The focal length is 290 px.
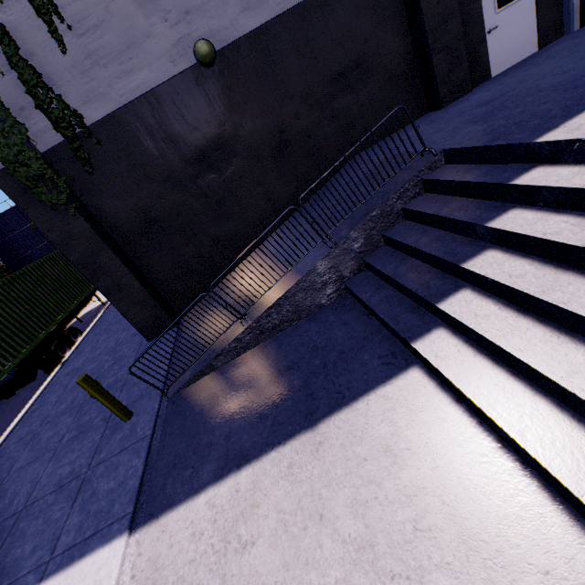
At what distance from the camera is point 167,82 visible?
6531 mm

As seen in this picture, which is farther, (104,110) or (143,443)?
(104,110)

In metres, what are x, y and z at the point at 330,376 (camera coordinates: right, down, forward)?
(0.53, 1.18, 4.12)

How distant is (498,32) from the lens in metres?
7.49

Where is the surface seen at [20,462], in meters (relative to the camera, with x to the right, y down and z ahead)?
(-5.79, 3.61, 6.23)

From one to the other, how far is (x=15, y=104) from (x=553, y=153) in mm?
9490

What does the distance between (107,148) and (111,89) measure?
3.99 feet

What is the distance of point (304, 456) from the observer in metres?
3.33

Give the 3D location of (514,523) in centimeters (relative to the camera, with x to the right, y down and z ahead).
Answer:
(162, 169, 214)

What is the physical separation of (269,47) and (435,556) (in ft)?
29.5

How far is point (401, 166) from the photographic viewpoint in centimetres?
509

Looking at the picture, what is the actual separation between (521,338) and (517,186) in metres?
1.91

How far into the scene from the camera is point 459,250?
3816 millimetres

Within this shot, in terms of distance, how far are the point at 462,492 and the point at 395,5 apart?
31.8 ft

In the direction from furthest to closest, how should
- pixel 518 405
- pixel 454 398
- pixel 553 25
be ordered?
pixel 553 25, pixel 454 398, pixel 518 405

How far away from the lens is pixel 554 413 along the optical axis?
235 cm

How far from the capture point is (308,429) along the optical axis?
11.8 feet

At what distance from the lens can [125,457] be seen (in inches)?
186

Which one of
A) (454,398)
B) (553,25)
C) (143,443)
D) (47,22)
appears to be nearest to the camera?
(454,398)

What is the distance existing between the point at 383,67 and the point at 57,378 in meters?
13.2

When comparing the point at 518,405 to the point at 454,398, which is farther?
the point at 454,398

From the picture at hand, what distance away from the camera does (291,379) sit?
174 inches

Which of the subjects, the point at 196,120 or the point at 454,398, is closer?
the point at 454,398
